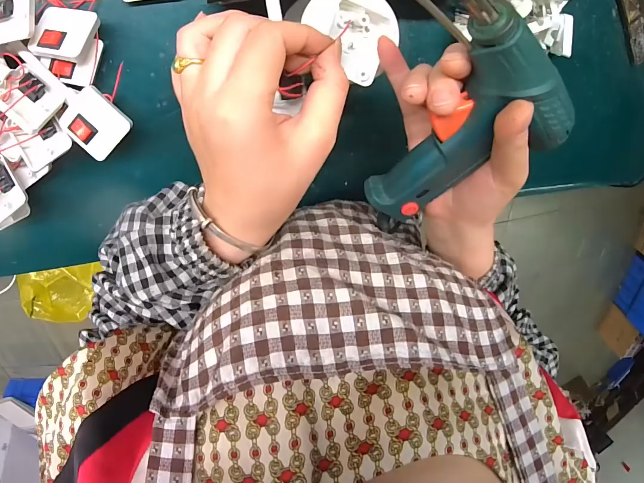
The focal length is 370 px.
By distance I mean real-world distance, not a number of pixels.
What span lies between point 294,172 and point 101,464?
0.651 ft

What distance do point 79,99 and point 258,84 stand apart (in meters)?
0.147

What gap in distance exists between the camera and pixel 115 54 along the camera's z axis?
21.3 cm

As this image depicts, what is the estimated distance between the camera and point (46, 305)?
2.542 ft

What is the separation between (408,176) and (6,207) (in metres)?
0.293

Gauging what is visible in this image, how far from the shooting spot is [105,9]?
0.194m

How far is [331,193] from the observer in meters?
0.327

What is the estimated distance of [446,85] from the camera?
16.7 cm

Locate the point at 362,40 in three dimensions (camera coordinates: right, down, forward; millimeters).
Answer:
(29, -125, 204)

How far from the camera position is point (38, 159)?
194 millimetres

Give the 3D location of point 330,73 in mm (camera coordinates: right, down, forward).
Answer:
(7, -89, 179)

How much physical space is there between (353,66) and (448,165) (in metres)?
0.083

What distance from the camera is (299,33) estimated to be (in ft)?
0.523

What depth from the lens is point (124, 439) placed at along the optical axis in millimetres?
168

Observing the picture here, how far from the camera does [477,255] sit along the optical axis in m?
0.270

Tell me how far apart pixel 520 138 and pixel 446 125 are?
42mm

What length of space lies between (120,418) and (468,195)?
0.256 metres

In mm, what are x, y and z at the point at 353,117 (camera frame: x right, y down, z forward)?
(29, -107, 305)
